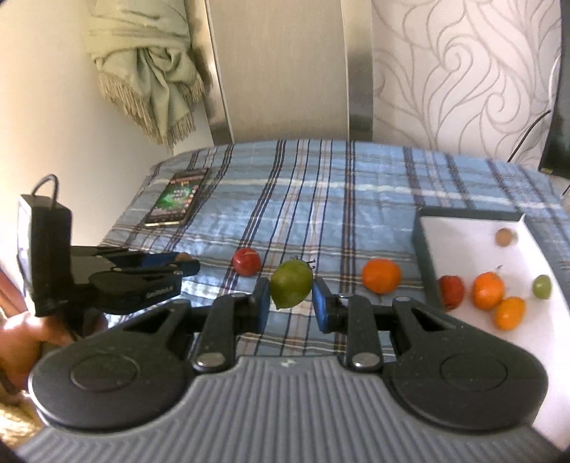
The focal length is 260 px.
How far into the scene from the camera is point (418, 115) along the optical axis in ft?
1.751

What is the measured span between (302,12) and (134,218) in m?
0.503

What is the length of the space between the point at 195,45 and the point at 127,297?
56.3 centimetres

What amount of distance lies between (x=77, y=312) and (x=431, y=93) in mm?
691

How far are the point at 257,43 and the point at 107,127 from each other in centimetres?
37.6

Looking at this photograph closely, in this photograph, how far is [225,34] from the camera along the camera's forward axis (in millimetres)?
464

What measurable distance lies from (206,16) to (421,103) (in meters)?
0.523

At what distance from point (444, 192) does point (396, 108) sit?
0.269 meters

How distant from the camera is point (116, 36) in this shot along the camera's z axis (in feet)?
1.104

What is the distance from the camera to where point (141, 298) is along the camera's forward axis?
0.553 feet

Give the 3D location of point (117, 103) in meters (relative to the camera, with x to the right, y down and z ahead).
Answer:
(-0.350, -0.234, 0.417)

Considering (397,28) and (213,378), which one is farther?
(397,28)

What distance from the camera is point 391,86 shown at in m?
0.507

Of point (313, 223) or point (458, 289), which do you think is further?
point (313, 223)

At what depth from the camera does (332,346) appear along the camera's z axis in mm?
211

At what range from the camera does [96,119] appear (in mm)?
423

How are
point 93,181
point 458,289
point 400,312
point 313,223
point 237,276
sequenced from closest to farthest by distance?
point 400,312
point 458,289
point 237,276
point 313,223
point 93,181

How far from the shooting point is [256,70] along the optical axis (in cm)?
51.0

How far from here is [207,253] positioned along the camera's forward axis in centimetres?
32.0

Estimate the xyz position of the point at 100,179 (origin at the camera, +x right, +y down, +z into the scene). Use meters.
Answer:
(-0.416, -0.087, 0.469)

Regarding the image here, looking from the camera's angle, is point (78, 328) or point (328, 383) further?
point (78, 328)

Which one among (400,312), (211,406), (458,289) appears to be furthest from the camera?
(458,289)

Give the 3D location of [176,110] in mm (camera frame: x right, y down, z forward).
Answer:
(-250, -240, 513)
